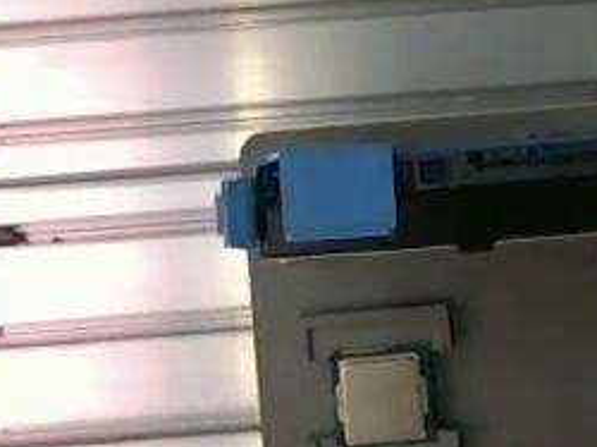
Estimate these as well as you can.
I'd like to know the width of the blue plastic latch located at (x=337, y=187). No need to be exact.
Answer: 3 cm
